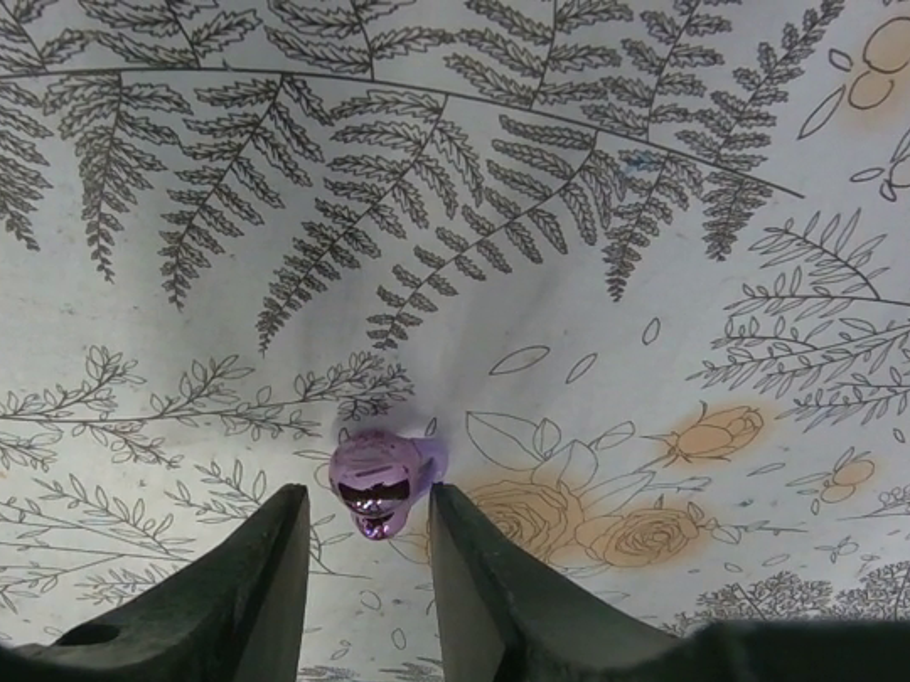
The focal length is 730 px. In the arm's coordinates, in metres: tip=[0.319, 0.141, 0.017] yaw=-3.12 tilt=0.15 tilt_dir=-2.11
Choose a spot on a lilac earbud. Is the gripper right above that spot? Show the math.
Lilac earbud: at (388, 467)
Where the gripper would land: (366, 481)
Gap right in the image ≈ 0.005 m
Gap up in the image ≈ 0.003 m
Image right, in the arm's axes = (cos(yaw), sin(yaw)) = (cos(-3.12), sin(-3.12)) = (-1.000, -0.022)
Image up, in the arm's axes = (-sin(yaw), cos(yaw)) = (0.022, -1.000)
Move = gap right × image right + gap up × image up = 0.005 × (-1.000, -0.022) + 0.003 × (0.022, -1.000) = (-0.005, -0.003) m
New position = tip + move = (0.319, 0.141) + (-0.005, -0.003) = (0.314, 0.138) m
Length of the move = √((-0.005)² + (-0.003)²) = 0.006 m
Lined up (within 0.02 m)? 0.006 < 0.02, so yes
